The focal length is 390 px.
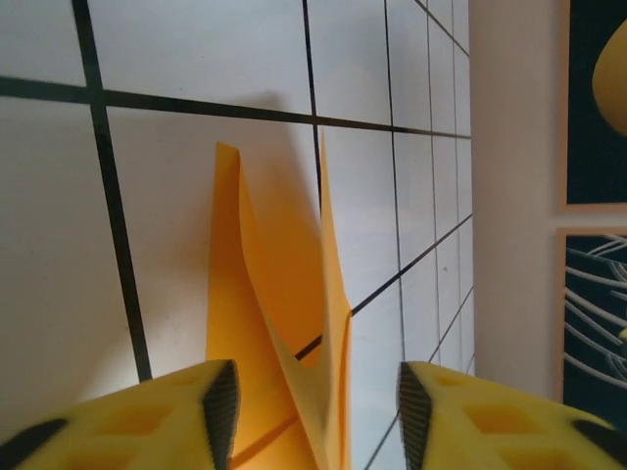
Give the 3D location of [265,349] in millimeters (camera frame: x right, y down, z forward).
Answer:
(-18, 42, 145)

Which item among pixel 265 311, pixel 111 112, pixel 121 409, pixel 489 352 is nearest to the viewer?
pixel 121 409

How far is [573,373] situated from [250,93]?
63.0 centimetres

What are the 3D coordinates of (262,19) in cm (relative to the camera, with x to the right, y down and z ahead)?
(-1.8, -8.0, 14.1)

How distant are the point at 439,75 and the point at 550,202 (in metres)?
0.284

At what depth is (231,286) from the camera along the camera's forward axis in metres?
0.131

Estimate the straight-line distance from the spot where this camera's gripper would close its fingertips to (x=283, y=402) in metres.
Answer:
0.070

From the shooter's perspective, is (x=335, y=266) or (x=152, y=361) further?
(x=335, y=266)

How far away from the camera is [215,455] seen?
0.082 metres

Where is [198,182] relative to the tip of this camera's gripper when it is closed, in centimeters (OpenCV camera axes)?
(-3.6, -5.1, 2.4)

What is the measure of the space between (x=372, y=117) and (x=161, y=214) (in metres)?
0.158

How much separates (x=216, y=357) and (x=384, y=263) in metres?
0.147

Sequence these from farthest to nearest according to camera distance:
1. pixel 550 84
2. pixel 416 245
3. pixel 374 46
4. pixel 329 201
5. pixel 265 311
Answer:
pixel 550 84
pixel 416 245
pixel 374 46
pixel 329 201
pixel 265 311

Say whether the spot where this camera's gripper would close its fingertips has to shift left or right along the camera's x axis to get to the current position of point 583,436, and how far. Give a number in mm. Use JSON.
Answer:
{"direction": "right", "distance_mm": 40}

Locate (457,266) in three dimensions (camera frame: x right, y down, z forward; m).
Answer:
(0.166, 0.034, 0.442)

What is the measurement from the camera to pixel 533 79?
19.98 inches

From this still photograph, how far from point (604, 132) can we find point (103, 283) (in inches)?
23.36

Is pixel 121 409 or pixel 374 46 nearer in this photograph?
pixel 121 409

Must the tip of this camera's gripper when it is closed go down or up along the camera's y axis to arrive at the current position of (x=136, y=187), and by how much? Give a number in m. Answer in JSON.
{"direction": "up", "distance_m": 0.047}

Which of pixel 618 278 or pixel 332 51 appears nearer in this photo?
pixel 332 51

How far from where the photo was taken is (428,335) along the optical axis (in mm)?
344

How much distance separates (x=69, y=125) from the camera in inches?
3.38

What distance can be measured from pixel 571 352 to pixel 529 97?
363mm

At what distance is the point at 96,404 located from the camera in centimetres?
6.8

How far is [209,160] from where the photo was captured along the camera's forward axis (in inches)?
4.77

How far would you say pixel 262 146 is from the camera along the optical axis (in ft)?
0.469

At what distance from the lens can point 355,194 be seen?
0.211 m
